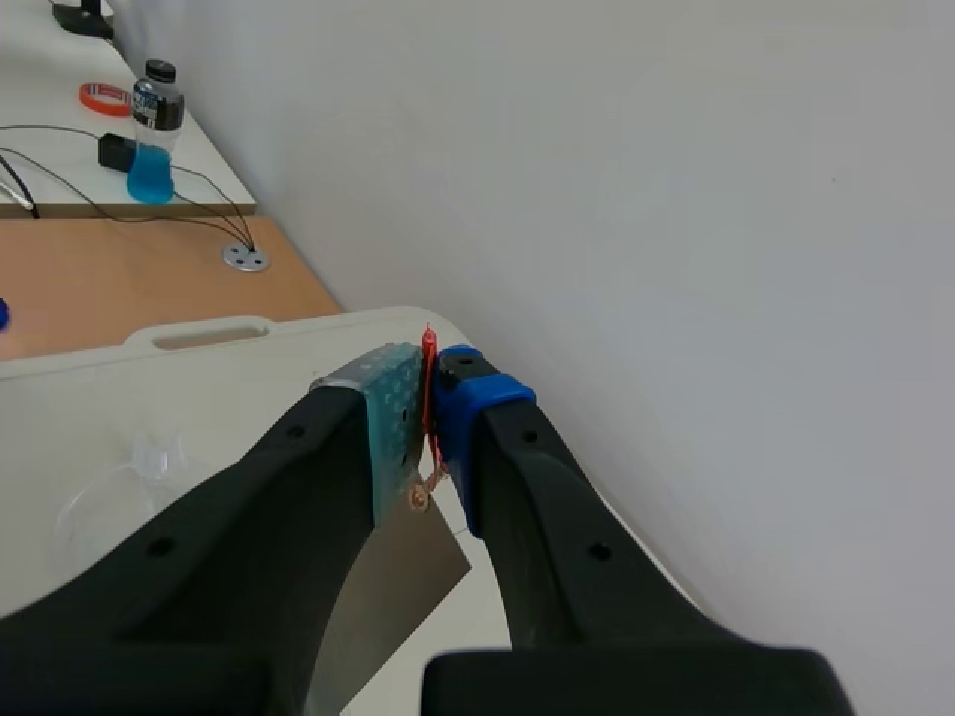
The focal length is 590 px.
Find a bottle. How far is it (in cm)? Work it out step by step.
Location: (157, 97)
Edge pixels: (152, 202), (161, 60)
Size in pixels = √((161 − 152)² + (202 − 60)²) = 142 px
True size ≈ 22.6 cm
Depth = focal length × true size ÷ size in pixels = 590 × 22.6 ÷ 142 = 93.9 cm
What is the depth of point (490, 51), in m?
0.677
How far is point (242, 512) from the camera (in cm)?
6.9
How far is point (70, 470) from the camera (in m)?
0.398
